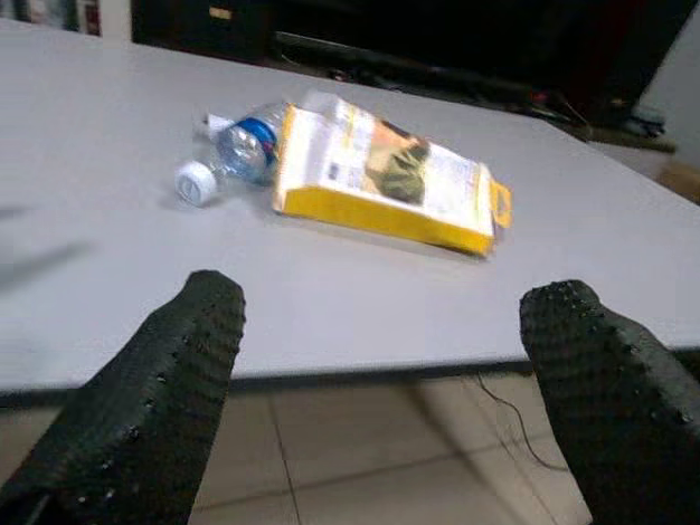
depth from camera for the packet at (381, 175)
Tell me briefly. The range from the camera to the packet at (381, 175) is 36.2 cm.
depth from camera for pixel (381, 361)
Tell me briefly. The range from the camera to pixel (381, 361) is 25.1 cm.
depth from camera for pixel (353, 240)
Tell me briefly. The range from the camera to pixel (353, 240) is 35.5 cm.
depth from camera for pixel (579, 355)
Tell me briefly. The range from the camera to pixel (579, 355) is 8.1 cm.
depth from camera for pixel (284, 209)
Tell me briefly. The range from the camera to pixel (284, 209) is 35.8 cm.
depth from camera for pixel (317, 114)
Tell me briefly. The range from the camera to pixel (317, 114) is 38.9 cm.
